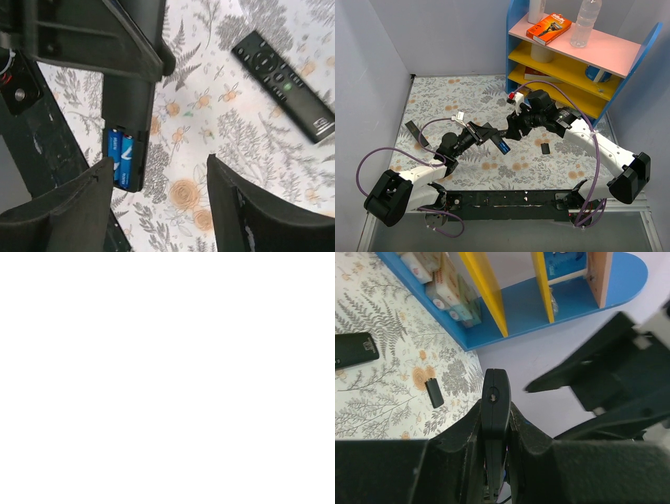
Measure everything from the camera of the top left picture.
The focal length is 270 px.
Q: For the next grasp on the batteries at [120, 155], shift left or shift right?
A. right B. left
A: B
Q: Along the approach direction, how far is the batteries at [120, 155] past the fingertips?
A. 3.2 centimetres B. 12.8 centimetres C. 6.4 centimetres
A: A
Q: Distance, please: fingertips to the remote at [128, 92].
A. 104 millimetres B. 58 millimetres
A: B
